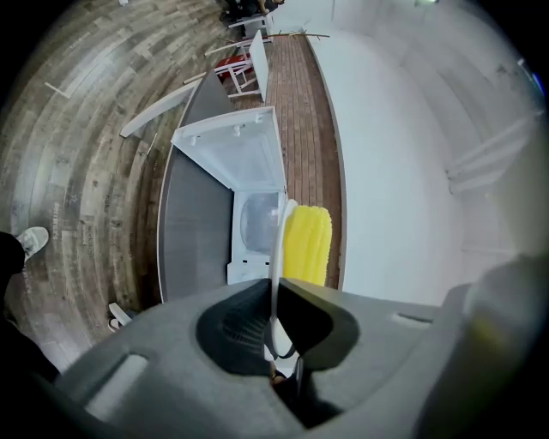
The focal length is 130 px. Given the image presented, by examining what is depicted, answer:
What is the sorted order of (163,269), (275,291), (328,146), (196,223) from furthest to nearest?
(328,146) > (196,223) > (163,269) > (275,291)

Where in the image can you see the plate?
(276, 258)

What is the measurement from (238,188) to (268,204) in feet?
0.51

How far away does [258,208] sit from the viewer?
23.84 inches

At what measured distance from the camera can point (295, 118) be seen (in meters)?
1.08

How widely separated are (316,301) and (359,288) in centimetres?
104.5

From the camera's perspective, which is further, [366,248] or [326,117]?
[326,117]

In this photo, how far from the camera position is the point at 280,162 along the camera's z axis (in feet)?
1.11

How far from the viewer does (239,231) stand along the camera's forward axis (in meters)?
0.57

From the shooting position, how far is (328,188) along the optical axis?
3.250 feet

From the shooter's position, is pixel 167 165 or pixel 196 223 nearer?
pixel 167 165

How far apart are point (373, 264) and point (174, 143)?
3.987 feet

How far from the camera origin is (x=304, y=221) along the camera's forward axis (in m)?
0.14

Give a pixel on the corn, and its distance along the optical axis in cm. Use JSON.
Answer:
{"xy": [308, 244], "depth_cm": 13.3}

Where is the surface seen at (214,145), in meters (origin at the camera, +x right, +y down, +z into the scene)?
(-0.138, -0.170, 0.261)

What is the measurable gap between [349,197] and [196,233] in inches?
36.71

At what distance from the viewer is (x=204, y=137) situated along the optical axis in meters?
0.23

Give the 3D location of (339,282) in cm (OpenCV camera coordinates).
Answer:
(49.4, 49.3, 87.2)

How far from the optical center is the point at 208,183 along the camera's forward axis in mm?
404
